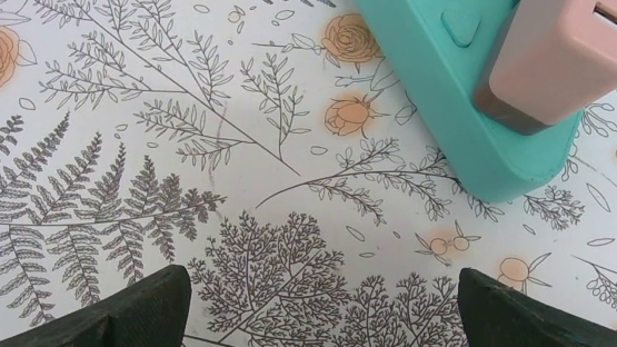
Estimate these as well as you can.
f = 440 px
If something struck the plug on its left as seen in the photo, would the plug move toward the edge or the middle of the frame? the edge
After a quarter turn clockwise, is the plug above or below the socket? below
